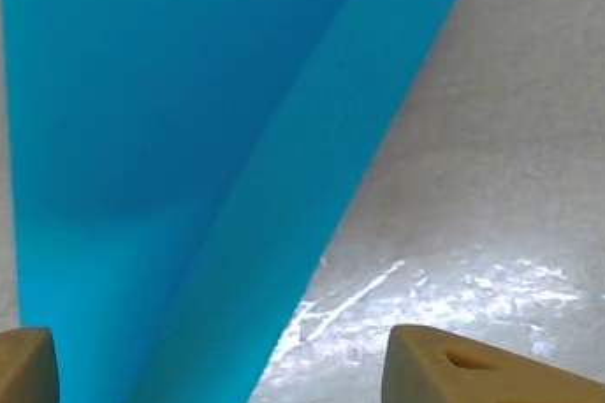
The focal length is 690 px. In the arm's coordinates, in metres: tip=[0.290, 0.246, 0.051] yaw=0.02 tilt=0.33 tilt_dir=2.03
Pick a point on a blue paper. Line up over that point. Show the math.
Blue paper: at (215, 48)
Going straight down, the gripper lands at: (249, 270)
Gap right in the image ≈ -0.006 m
Gap up in the image ≈ 0.040 m
Image right, in the arm's axes = (cos(yaw), sin(yaw)) = (cos(0.02), sin(0.02)) = (1.000, 0.020)
Image up, in the arm's axes = (-sin(yaw), cos(yaw)) = (-0.020, 1.000)
Move = gap right × image right + gap up × image up = -0.006 × (1.000, 0.020) + 0.040 × (-0.020, 1.000) = (-0.007, 0.040) m
Goal = tip + move = (0.290, 0.246) + (-0.007, 0.040) = (0.283, 0.286) m
Distance to move = √((-0.007)² + 0.040²) = 0.041 m
Lined up to begin with (within 0.02 m)? 0.041 ≥ 0.02, so no
